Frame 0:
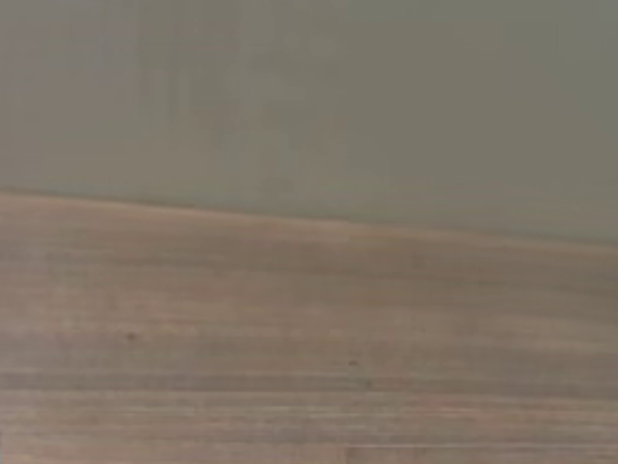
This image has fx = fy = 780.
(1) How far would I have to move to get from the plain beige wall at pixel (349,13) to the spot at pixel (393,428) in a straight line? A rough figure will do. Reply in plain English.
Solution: Between the plain beige wall at pixel (349,13) and the spot at pixel (393,428), the distance is 32 cm.
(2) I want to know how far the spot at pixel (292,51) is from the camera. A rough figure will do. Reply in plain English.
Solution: The depth of the spot at pixel (292,51) is 59 cm.
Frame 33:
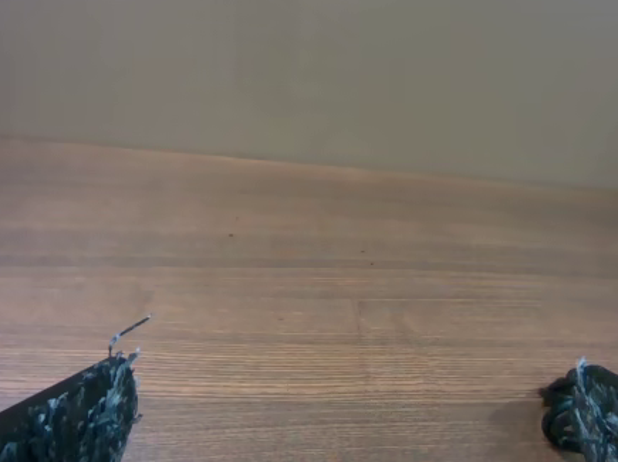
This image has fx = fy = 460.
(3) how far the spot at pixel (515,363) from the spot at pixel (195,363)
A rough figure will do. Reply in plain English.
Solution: Between the spot at pixel (515,363) and the spot at pixel (195,363), the distance is 23 cm.
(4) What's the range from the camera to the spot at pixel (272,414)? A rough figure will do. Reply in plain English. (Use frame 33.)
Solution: Along the camera's viewing axis, the spot at pixel (272,414) is 29 cm out.
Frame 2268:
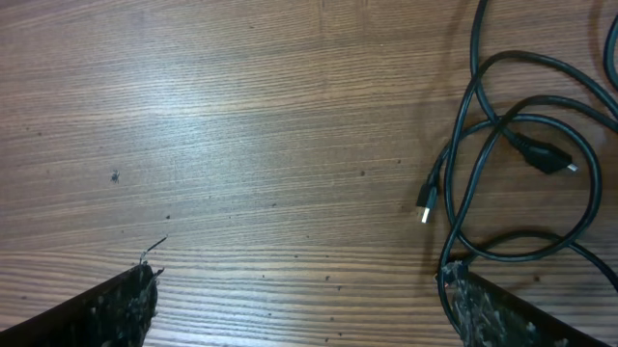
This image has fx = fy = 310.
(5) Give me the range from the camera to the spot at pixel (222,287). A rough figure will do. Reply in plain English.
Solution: The distance from the camera to the spot at pixel (222,287) is 29 cm.
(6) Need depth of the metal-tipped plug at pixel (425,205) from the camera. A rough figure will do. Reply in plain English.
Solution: The metal-tipped plug at pixel (425,205) has a depth from the camera of 26 cm.
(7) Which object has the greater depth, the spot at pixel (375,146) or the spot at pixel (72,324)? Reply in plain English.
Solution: When the spot at pixel (375,146) and the spot at pixel (72,324) are compared by camera distance, the farther is the spot at pixel (375,146).
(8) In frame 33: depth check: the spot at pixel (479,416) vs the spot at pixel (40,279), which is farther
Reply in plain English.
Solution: Ranking the spot at pixel (479,416) and the spot at pixel (40,279) by depth, the farther comes out as the spot at pixel (40,279).
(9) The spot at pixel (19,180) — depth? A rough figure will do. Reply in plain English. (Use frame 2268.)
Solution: Measured from the camera, the spot at pixel (19,180) is 31 cm away.
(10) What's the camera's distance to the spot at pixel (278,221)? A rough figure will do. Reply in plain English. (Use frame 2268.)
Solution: The camera sees the spot at pixel (278,221) at a depth of 28 cm.
